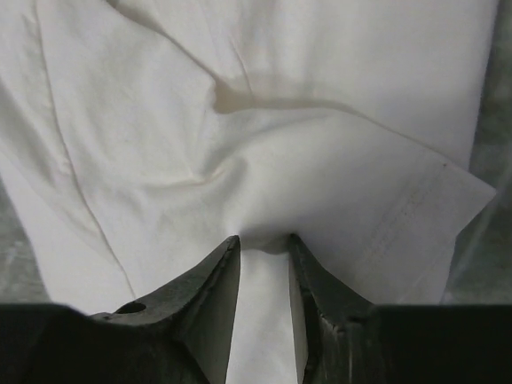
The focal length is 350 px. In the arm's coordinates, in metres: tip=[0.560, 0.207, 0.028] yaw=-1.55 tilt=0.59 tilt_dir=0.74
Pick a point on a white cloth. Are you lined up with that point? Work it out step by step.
White cloth: pixel (163, 122)
Going straight down, the gripper lands at: (267, 239)
Error right in the image ≈ -0.046 m
Error up in the image ≈ 0.047 m
Image right, in the arm's axes = (cos(yaw), sin(yaw)) = (cos(-1.55), sin(-1.55)) = (0.021, -1.000)
Image up, in the arm's axes = (-sin(yaw), cos(yaw)) = (1.000, 0.021)
Move = error right · image right + error up · image up = -0.046 · (0.021, -1.000) + 0.047 · (1.000, 0.021) = (0.046, 0.047) m
Target = tip + move = (0.560, 0.207) + (0.046, 0.047) = (0.606, 0.254) m
Distance to move = √(0.046² + 0.047²) = 0.066 m
Lined up (within 0.02 m)? 0.066 ≥ 0.02, so no
